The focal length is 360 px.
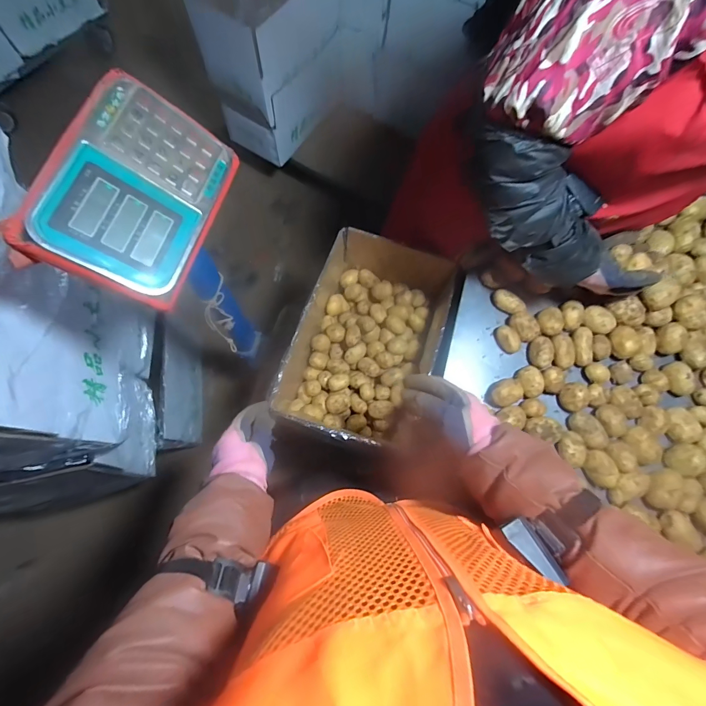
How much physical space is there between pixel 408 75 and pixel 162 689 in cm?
158.2

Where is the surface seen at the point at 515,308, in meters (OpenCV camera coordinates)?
(0.278, -0.076, 0.622)

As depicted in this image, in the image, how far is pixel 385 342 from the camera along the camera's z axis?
0.825 metres

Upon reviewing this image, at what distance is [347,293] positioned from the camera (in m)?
0.846

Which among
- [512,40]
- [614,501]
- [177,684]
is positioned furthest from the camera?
[614,501]

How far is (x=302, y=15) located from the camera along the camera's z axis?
1.064 m

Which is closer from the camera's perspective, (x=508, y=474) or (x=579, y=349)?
(x=508, y=474)

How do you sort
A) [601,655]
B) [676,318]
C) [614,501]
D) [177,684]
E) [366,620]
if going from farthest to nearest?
[676,318], [614,501], [177,684], [366,620], [601,655]

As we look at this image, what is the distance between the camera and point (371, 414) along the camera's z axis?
77.4cm

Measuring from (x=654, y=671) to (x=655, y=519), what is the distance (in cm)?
47.6

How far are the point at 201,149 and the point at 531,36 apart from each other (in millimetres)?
388

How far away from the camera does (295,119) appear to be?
127.3cm

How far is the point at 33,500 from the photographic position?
0.982m

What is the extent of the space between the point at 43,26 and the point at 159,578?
2.252 m

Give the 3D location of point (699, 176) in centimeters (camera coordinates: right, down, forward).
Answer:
(40.3, -20.6, 42.3)

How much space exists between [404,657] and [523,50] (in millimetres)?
510

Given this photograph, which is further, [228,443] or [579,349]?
[579,349]

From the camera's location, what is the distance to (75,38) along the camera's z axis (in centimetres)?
163.5

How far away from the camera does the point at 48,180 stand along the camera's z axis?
1.217 ft

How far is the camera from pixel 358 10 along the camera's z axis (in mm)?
1135

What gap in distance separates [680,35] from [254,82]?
1098mm

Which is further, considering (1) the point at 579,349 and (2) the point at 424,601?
(1) the point at 579,349

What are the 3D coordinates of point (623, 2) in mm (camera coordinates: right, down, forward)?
(227, -295, 306)
